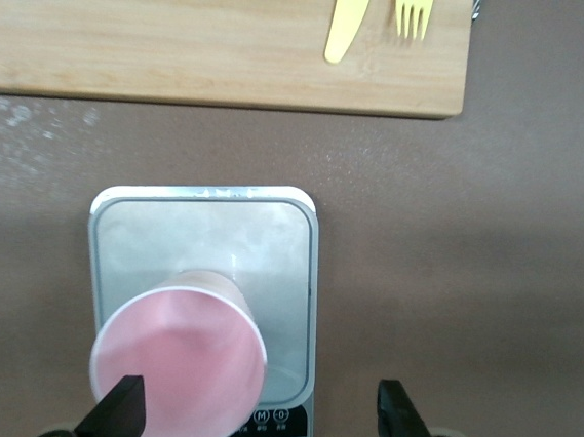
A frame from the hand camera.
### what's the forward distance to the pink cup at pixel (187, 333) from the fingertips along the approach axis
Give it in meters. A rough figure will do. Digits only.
0.09

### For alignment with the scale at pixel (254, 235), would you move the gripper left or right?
left

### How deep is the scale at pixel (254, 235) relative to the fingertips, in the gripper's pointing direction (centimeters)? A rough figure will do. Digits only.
9

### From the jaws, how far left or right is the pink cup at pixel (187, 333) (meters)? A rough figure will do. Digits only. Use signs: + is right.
-0.05

